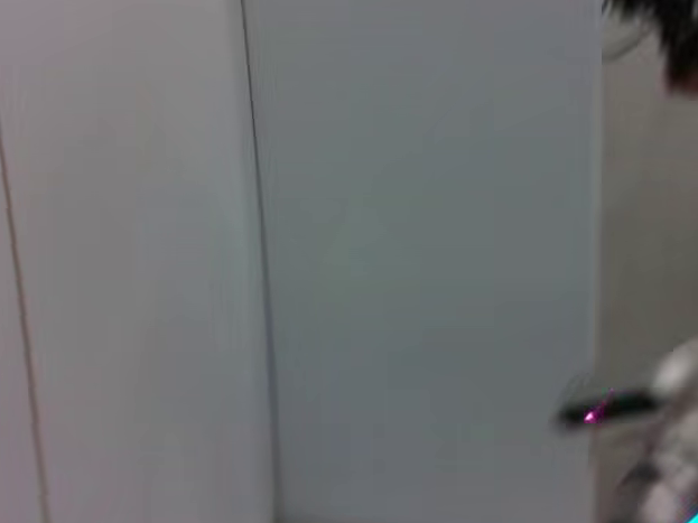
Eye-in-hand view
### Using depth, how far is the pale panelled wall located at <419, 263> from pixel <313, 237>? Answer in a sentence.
Pixel <313, 237> lies at a distance from the pale panelled wall located at <419, 263> of about 13.0 centimetres.

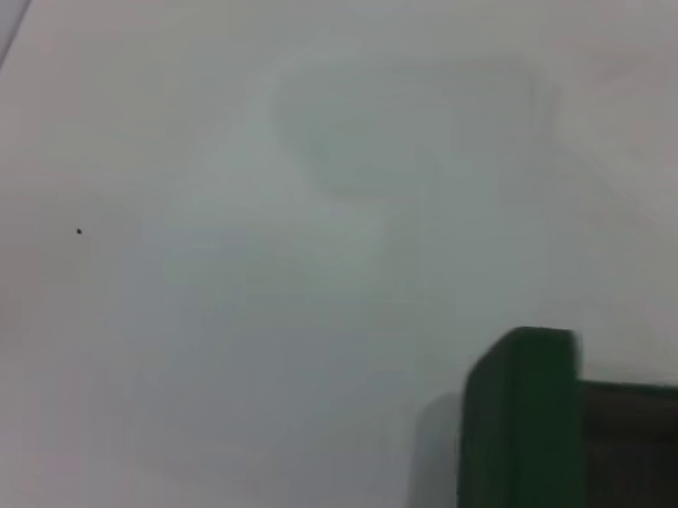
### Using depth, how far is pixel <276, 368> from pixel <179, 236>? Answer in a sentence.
Pixel <179, 236> lies at a distance from pixel <276, 368> of about 7.0 centimetres.

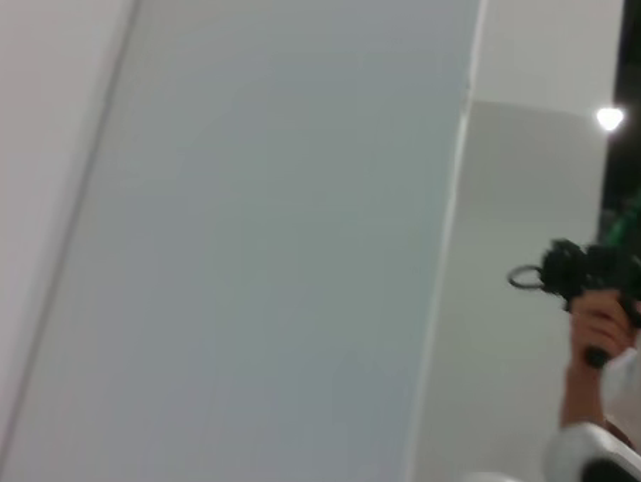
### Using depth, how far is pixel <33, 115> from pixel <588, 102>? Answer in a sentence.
Pixel <588, 102> lies at a distance from pixel <33, 115> of about 153.3 centimetres.

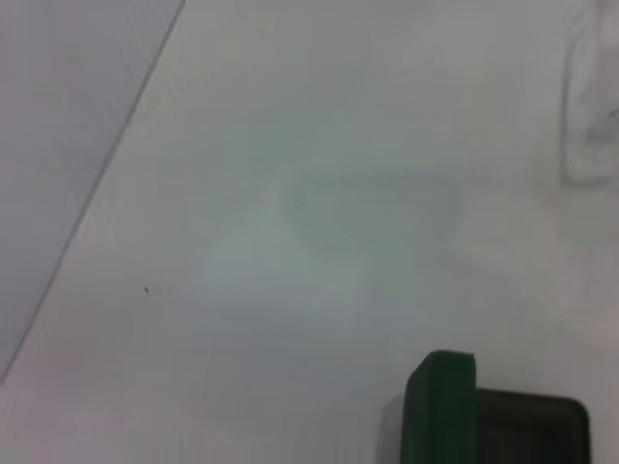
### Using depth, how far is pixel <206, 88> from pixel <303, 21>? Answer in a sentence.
Pixel <303, 21> lies at a distance from pixel <206, 88> of about 9.0 centimetres.

